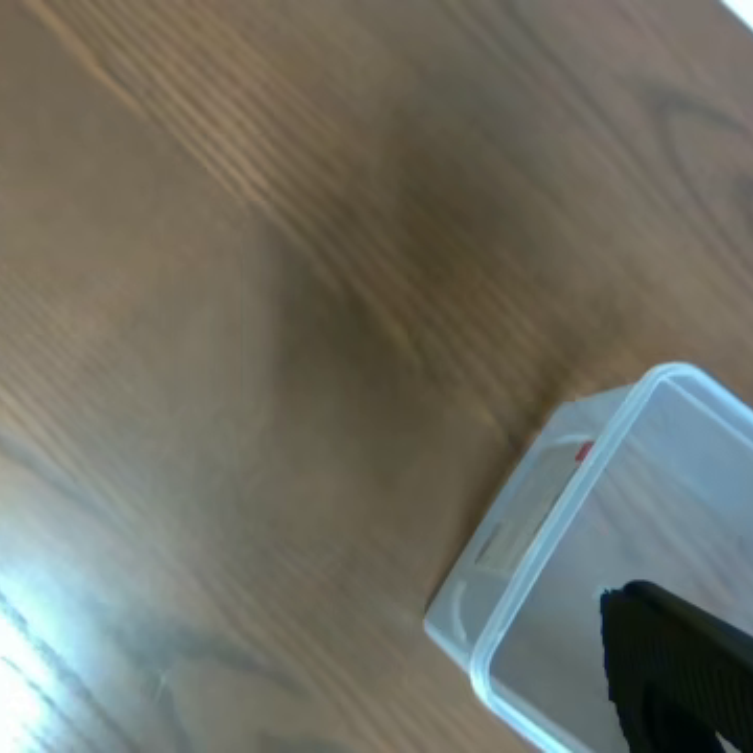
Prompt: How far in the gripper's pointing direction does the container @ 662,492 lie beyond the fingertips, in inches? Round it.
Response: About 11 in, forward only.

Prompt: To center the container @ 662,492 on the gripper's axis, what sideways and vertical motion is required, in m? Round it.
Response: Move 0.24 m right and 0.18 m down.

